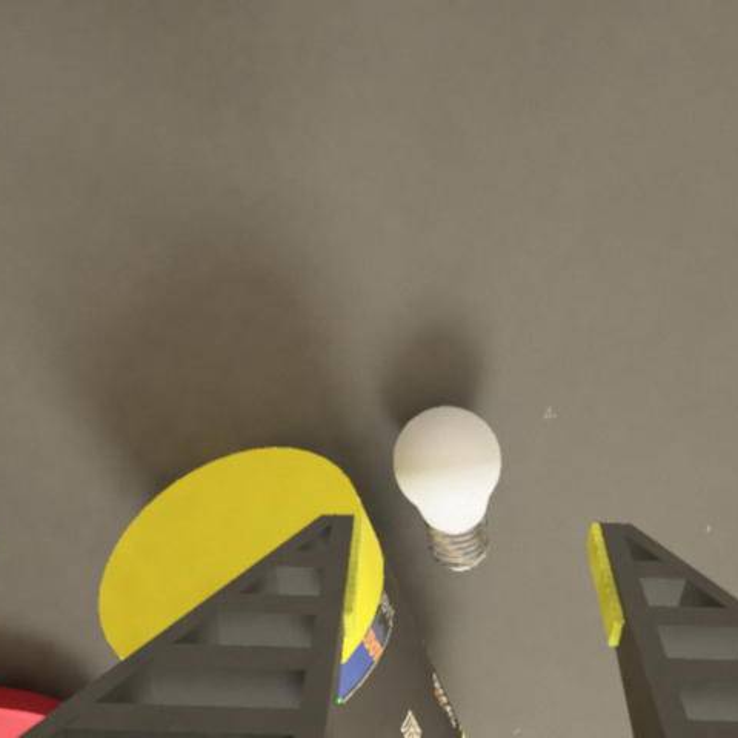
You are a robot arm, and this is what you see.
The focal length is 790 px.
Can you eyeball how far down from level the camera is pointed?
52 deg.

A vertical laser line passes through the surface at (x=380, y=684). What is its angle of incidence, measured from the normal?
43 deg.

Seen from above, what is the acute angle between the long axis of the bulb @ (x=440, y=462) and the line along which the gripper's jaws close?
81 deg.

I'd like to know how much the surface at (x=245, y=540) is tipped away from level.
90 deg.

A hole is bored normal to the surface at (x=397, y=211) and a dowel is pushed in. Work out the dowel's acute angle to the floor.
90 deg.

